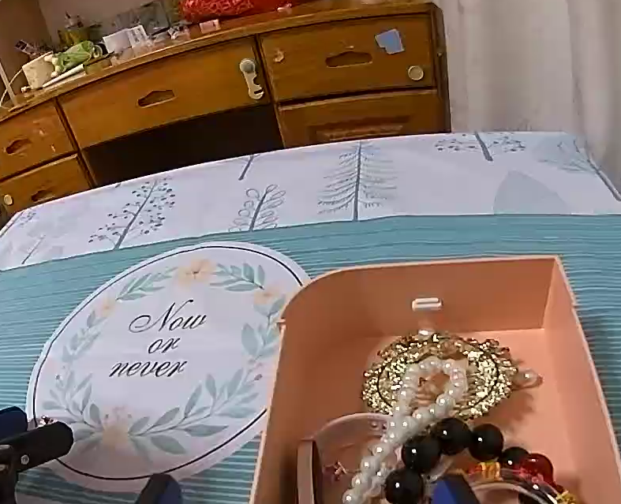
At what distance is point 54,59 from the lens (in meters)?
1.058

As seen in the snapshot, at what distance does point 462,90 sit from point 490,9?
220 mm

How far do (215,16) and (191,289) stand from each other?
94.9cm

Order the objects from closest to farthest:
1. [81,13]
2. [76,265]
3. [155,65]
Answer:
[76,265], [155,65], [81,13]

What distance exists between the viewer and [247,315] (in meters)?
0.290

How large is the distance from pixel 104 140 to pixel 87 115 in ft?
0.251

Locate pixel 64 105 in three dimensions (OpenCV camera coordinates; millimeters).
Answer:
(-564, -371, 997)

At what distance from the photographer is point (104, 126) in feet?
3.368

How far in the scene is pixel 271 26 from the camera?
882 millimetres

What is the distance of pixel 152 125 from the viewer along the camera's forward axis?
3.347 ft

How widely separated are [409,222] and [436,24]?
682 mm

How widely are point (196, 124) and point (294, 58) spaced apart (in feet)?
0.873

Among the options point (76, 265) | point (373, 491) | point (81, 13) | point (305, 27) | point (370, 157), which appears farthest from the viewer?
point (81, 13)

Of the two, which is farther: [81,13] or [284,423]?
[81,13]

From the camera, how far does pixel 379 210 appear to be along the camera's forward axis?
357mm

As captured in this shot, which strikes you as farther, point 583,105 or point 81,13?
point 81,13

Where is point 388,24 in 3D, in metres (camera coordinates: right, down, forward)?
(0.146, -0.448, 0.854)

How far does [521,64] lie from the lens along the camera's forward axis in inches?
21.75

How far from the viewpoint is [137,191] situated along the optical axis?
489 mm

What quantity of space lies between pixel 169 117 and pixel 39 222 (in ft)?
1.848

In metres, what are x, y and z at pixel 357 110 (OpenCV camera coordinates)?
(0.094, -0.294, 0.965)

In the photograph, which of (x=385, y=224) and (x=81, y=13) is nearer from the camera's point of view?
(x=385, y=224)

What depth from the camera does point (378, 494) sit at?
161 mm
